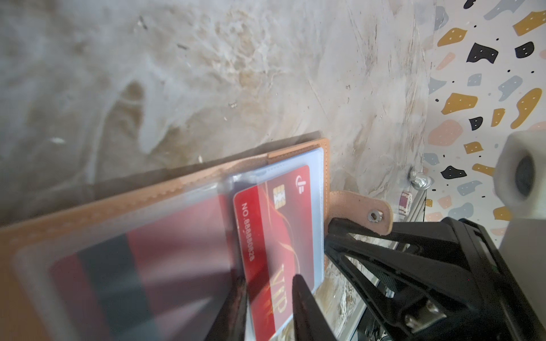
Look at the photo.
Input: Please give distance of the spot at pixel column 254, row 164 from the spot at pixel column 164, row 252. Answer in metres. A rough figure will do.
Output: 0.05 m
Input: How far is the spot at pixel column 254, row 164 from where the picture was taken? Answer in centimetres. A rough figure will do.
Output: 9 cm
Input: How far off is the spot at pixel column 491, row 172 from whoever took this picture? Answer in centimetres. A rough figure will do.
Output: 41 cm
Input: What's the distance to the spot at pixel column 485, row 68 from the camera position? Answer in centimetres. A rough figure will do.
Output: 36 cm
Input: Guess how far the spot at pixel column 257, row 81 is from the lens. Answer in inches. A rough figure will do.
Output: 4 in
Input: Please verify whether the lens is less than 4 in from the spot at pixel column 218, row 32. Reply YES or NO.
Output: YES
